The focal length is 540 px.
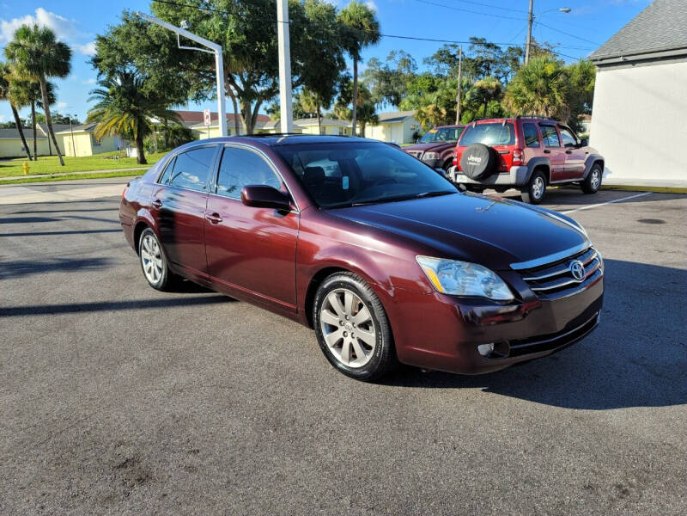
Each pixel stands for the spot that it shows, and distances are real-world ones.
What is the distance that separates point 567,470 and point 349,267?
1.62 meters

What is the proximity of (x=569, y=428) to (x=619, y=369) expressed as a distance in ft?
3.10

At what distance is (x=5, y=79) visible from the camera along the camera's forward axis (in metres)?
54.1

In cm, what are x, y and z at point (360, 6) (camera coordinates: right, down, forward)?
(135, -2026, 4316)

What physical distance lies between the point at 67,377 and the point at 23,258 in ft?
14.9

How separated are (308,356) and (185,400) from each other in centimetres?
97

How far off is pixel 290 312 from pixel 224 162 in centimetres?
155

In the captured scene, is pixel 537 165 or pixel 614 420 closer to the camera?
pixel 614 420

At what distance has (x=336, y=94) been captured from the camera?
3647 centimetres

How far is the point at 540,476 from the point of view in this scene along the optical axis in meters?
2.54

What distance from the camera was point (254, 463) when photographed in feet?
8.77

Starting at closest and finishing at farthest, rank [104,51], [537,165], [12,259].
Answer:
[12,259] < [537,165] < [104,51]

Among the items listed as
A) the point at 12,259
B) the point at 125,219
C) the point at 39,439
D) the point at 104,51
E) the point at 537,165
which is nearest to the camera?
the point at 39,439

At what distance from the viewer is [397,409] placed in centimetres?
316

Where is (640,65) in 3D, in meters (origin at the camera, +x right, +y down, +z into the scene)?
(9.58, -6.20, 17.28)

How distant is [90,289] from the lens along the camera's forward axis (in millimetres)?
5812

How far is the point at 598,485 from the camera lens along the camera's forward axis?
2459mm

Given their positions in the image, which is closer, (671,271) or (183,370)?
(183,370)

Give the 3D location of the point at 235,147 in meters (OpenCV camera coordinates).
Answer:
(-0.92, -0.95, 4.59)

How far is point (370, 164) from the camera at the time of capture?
14.6ft

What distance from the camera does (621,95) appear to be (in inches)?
699

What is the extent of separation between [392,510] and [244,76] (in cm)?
3530

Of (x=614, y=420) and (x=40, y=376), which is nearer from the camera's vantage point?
(x=614, y=420)
